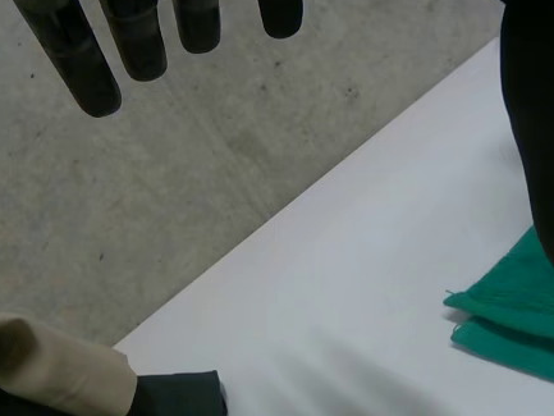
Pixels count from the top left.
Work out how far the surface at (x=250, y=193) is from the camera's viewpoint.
70.8 centimetres.

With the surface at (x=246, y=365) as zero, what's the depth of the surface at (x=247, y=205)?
30.6 centimetres.

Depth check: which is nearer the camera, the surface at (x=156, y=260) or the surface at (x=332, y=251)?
The surface at (x=332, y=251).

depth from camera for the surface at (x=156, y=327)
61.6 centimetres.

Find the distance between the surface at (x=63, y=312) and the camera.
62.9 centimetres.

